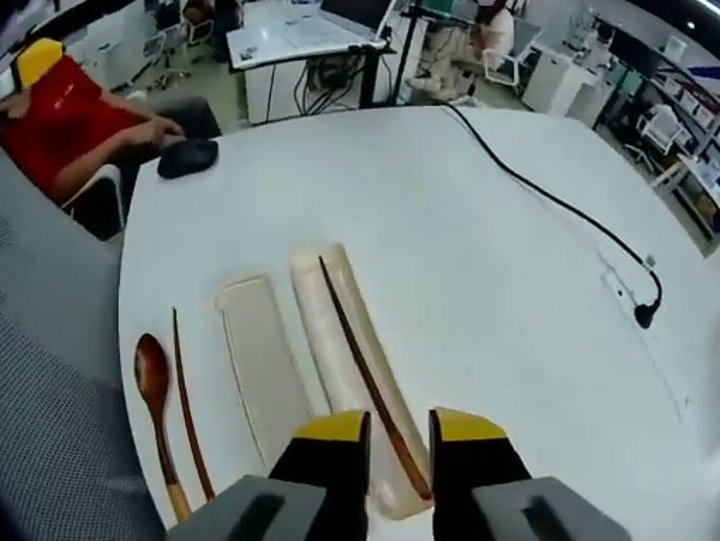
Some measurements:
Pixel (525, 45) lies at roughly 5.4 ft from the camera.
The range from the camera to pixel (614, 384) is 0.7 ft.
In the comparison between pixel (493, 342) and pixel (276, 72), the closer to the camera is pixel (493, 342).
